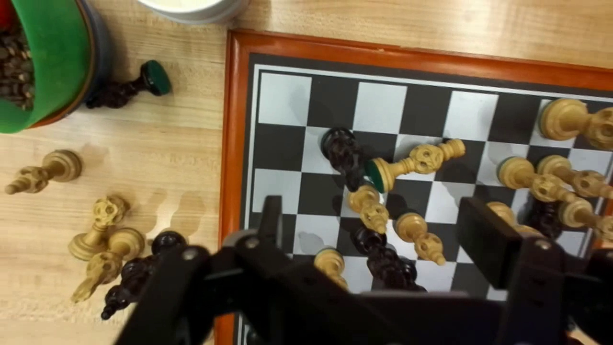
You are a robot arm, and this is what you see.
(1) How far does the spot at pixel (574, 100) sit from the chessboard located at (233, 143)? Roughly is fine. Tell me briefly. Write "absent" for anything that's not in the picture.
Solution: Just about 29cm.
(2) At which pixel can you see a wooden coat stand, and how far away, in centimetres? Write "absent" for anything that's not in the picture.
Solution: absent
